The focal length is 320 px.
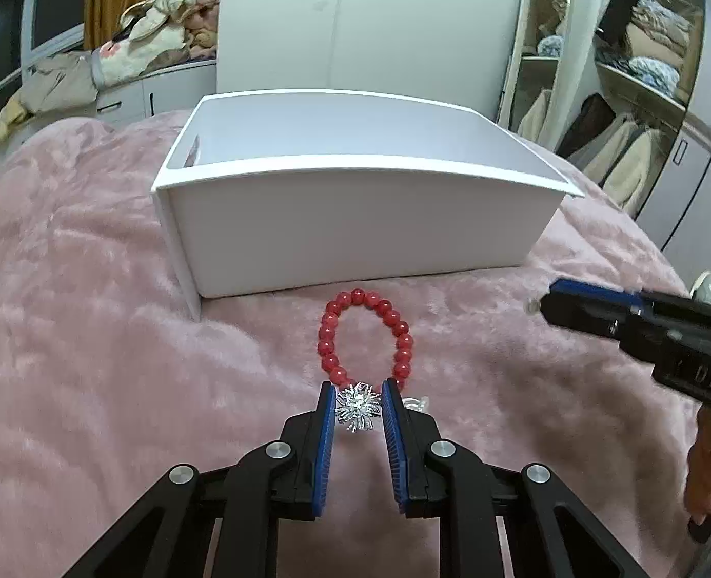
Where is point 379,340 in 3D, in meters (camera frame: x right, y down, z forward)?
(0.015, 0.032, 0.194)

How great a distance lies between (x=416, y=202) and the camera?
179 millimetres

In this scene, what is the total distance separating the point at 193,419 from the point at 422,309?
0.516 ft

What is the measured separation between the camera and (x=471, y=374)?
18.3 centimetres

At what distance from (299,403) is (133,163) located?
33.4 cm

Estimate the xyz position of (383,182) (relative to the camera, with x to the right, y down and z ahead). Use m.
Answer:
(0.015, -0.057, 0.161)

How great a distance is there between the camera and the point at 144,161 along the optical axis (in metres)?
0.286

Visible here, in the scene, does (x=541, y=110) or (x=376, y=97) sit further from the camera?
(x=541, y=110)

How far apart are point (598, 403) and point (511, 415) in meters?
0.084

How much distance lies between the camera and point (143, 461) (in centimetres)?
10.8

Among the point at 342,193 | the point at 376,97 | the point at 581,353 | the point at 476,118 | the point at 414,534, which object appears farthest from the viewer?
the point at 476,118

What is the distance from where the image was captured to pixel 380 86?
1.045m

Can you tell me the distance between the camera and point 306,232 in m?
0.176

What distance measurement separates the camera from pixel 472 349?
195mm

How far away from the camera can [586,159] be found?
1.334 metres

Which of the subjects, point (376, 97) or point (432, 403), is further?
point (376, 97)

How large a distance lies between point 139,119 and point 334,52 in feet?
2.958

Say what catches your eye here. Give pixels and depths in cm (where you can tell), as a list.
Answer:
- fuzzy pink blanket [68,317]
- spiky silver starburst ornament [359,408]: 12.5 cm
- white rectangular plastic bin [351,225]: 18.0 cm
